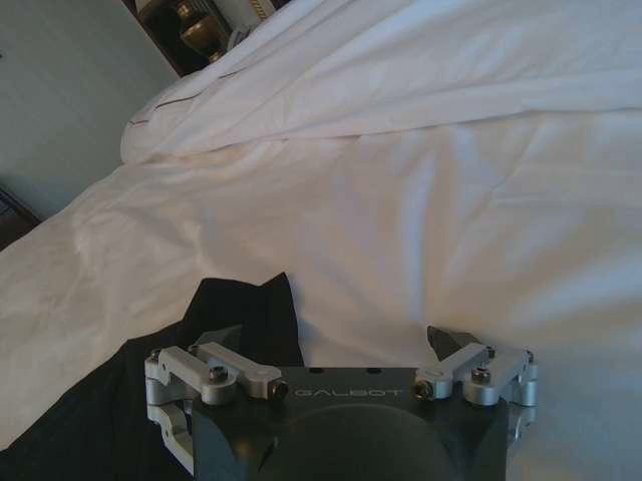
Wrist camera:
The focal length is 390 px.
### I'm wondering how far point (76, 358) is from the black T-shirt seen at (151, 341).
0.129 m

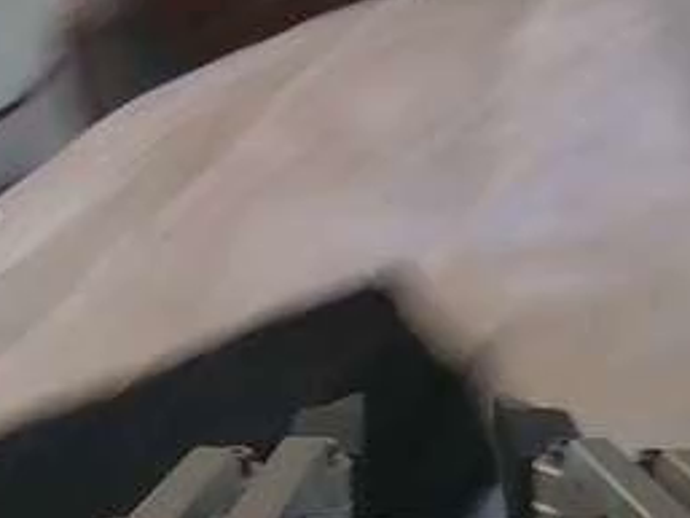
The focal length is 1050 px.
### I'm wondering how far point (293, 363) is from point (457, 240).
0.140 m

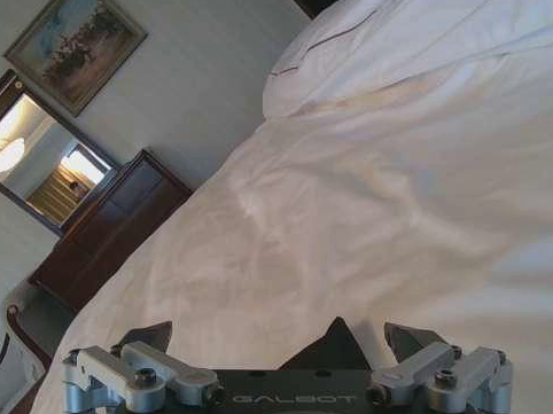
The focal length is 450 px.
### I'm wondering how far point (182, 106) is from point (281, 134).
2.504 m

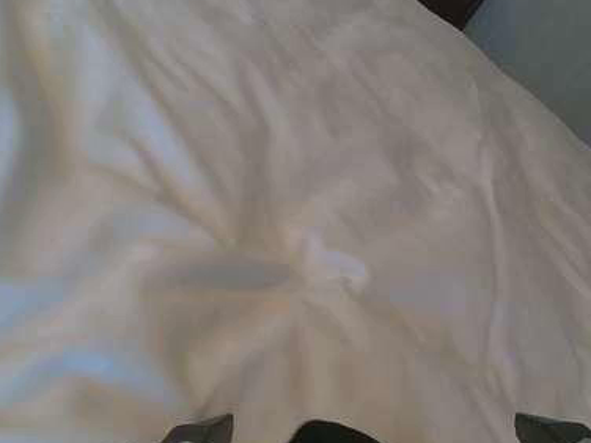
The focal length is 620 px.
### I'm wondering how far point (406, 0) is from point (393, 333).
1.110 m

